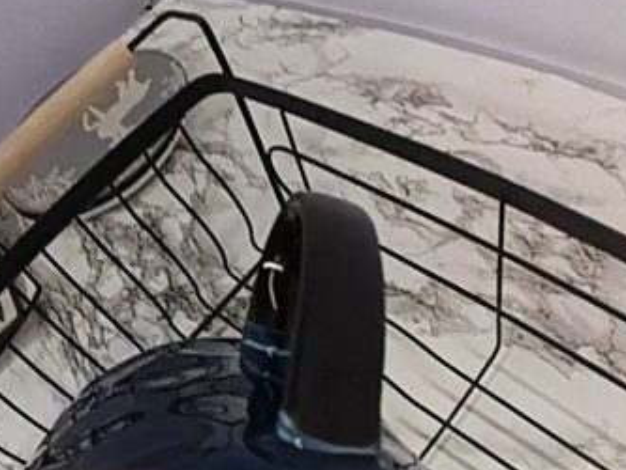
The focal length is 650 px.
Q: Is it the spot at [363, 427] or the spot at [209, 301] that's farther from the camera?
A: the spot at [209, 301]
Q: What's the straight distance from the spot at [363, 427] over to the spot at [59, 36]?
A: about 0.806 m
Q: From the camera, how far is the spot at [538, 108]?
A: about 0.478 m
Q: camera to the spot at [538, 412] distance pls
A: about 0.346 m
